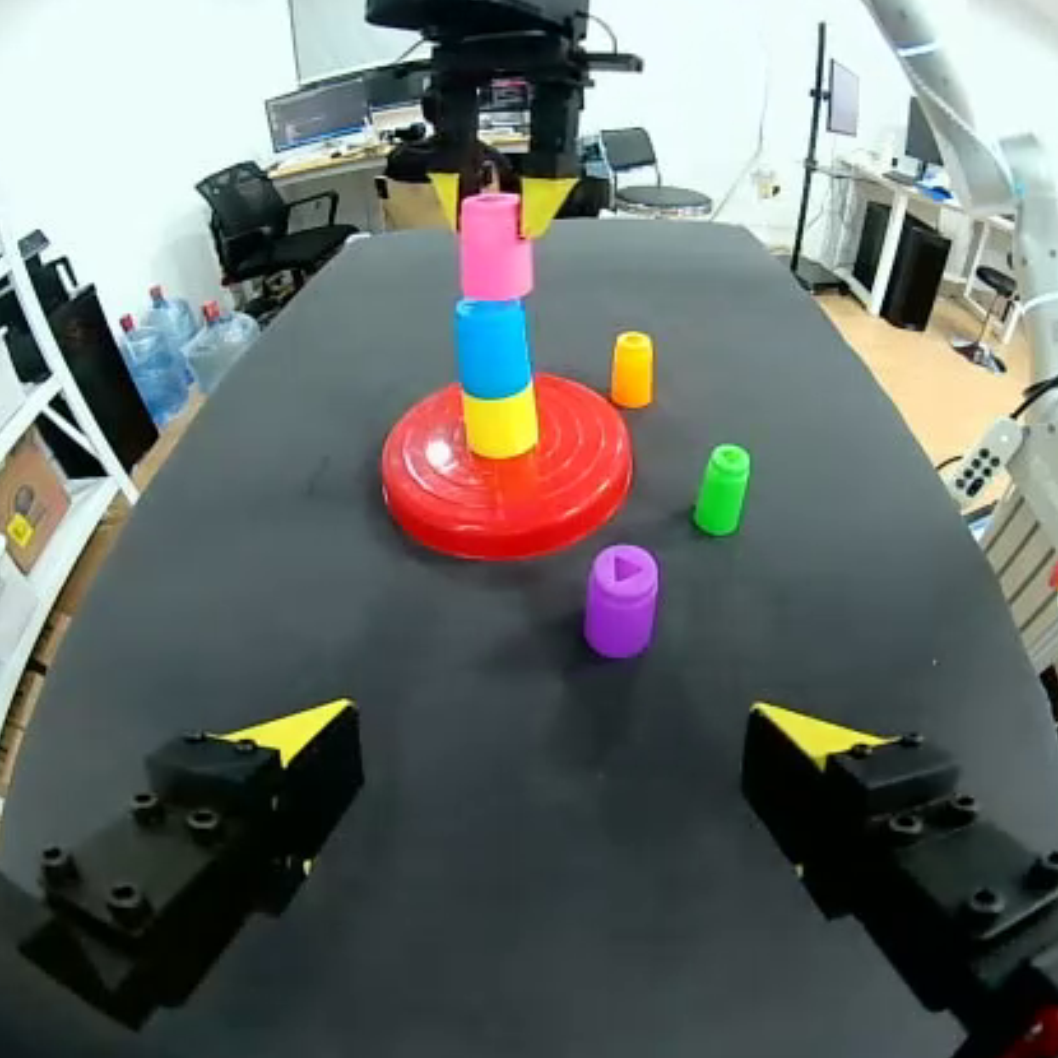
> In a Cartesian frame with y pointing up over the image, would subtracting the y of the pink cylinder seen at <493, 251> from the y of the green cylinder seen at <725, 478> give a positive or negative number?
negative
> To line the pink cylinder seen at <493, 251> up horizontally with the green cylinder seen at <725, 478> in the image, which way should it slide, left or right?
right
> Which side edge, left or right, could the green cylinder seen at <725, 478> reach with the shorter sideways trip?
right
